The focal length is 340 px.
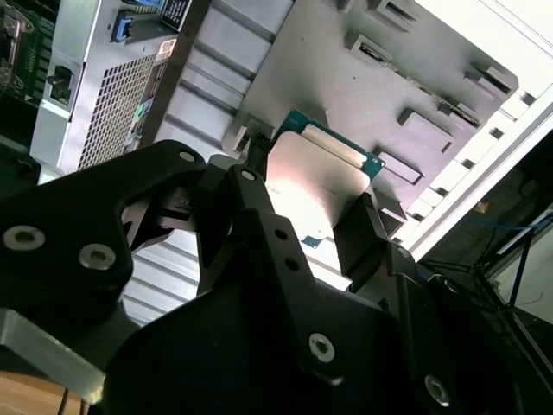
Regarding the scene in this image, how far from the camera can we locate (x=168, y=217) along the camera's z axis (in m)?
0.107

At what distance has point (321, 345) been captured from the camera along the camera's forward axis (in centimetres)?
6.6

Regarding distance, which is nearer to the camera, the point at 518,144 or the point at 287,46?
the point at 287,46

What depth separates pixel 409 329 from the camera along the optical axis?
0.080m

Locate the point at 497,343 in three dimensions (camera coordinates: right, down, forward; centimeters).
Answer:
(6.0, 3.7, 9.2)

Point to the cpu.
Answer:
(307, 185)

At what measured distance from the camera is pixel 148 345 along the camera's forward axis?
2.27 inches

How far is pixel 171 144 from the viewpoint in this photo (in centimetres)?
11.1

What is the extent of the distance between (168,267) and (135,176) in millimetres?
387

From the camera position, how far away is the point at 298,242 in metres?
0.089

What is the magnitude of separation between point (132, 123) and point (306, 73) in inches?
6.46

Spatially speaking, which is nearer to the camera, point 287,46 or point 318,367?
point 318,367

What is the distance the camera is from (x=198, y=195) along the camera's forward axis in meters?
0.107

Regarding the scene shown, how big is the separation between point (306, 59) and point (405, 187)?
0.562 feet

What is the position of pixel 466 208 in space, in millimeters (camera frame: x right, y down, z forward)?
(217, 3, 387)

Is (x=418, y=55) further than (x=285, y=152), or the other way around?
(x=418, y=55)

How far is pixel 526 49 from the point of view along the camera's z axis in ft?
0.989

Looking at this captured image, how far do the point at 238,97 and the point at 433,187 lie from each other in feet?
0.761
